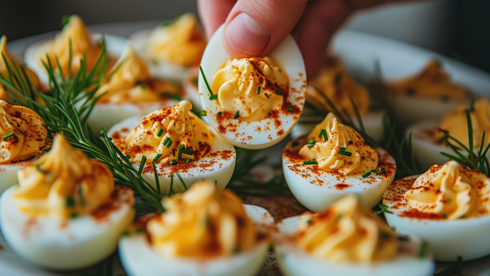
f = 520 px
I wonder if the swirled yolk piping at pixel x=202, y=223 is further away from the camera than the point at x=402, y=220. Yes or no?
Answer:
No.
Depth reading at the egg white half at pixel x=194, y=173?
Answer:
About 20.5 cm.
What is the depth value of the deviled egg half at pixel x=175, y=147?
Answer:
About 21.6 cm.
